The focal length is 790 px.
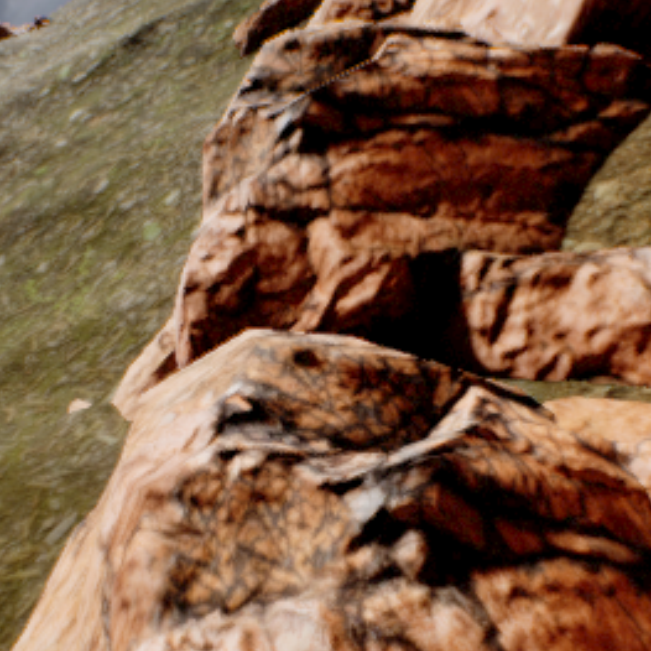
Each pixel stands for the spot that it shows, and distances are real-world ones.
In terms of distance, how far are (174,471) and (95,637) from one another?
3.74 m

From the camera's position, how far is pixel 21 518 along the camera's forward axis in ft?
80.3

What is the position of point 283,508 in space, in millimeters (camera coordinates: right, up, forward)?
(-716, -3057, 12763)

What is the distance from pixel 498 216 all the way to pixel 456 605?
14.7 meters

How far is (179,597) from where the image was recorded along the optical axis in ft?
40.8

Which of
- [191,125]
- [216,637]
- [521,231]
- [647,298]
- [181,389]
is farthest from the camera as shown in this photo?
[191,125]

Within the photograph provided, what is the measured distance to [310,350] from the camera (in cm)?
1672

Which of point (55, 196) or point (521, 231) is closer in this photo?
point (521, 231)

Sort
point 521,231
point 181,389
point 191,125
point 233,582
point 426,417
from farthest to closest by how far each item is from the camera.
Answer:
point 191,125 → point 521,231 → point 181,389 → point 426,417 → point 233,582

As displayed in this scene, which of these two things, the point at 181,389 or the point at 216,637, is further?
the point at 181,389

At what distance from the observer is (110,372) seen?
29.7 metres

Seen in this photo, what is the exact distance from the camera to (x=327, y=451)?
1438 cm

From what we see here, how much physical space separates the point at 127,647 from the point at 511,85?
20.6m

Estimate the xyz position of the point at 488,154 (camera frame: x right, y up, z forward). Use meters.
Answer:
(4.71, 4.84, 24.89)

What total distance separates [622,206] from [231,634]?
17.3 meters

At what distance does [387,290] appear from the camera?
2186 cm

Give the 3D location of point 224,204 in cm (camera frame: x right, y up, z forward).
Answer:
(-329, 366, 2561)

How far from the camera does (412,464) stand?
12947 mm

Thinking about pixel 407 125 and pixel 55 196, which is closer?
pixel 407 125

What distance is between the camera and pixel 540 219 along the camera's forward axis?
24.0 meters

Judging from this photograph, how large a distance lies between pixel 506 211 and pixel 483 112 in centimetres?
354

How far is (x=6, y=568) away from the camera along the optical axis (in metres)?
23.1

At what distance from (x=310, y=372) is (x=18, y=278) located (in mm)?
29347
